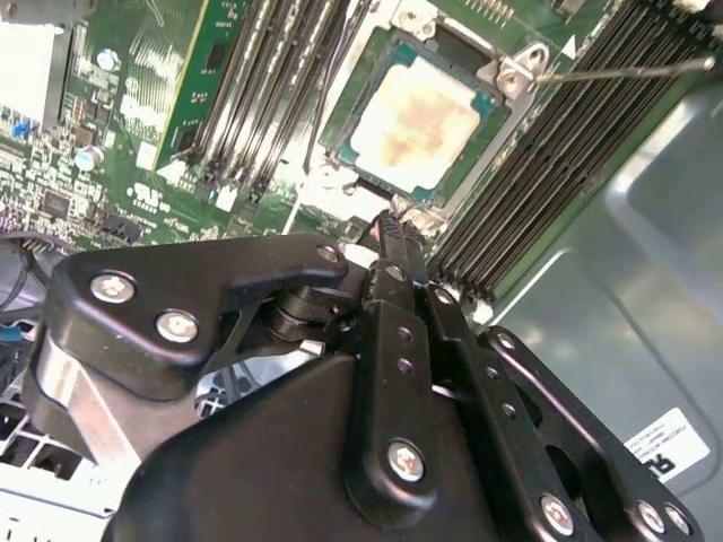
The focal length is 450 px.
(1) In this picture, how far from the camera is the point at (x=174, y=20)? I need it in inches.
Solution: roughly 6.7 inches
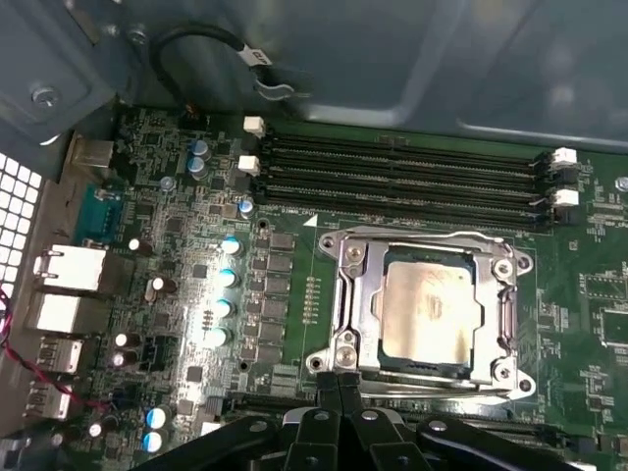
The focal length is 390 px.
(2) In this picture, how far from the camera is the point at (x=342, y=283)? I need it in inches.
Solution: roughly 7.1 inches
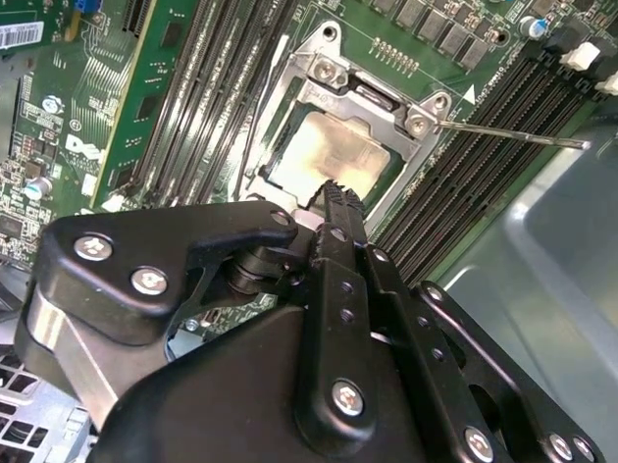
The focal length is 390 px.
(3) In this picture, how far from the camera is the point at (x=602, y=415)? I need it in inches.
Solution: roughly 4.8 inches
